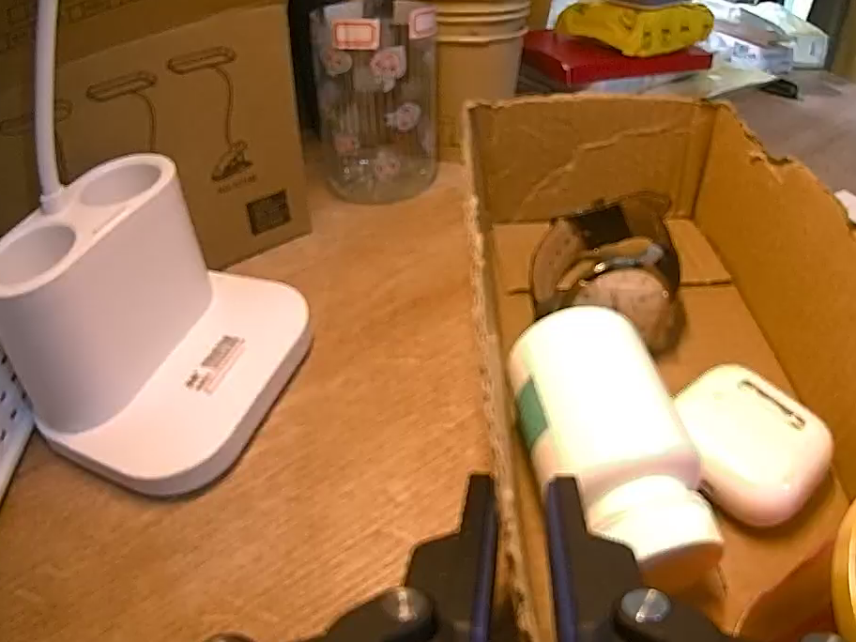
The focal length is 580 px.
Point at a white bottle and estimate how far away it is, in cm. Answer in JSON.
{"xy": [594, 407], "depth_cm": 13.8}
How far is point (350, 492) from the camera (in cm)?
16.7
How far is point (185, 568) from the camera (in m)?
0.141
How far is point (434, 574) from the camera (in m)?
0.088
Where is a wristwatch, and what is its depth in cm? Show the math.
Pixel: (610, 254)
Edge pixels: (530, 282), (679, 271)
Apparent span = sqrt((679 - 530)^2 + (282 - 271)^2) = 149 px
Physical span ≈ 5.5 cm
Distance from the camera = focal length * physical span / apparent span = 580 * 5.5 / 149 = 21.4 cm
